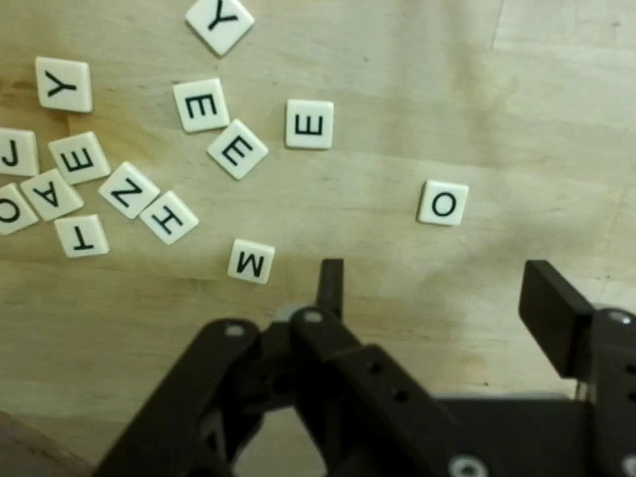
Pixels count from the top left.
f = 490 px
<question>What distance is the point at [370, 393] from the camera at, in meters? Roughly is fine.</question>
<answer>Somewhere near 0.09 m.</answer>
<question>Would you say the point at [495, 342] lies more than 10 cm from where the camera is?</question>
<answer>yes</answer>
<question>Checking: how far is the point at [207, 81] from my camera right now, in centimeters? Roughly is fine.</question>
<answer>Maybe 19 cm.</answer>
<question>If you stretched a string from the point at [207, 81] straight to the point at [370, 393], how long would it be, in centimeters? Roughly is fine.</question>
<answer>I'd say 15 cm.</answer>
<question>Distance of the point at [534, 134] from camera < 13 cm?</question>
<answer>no</answer>
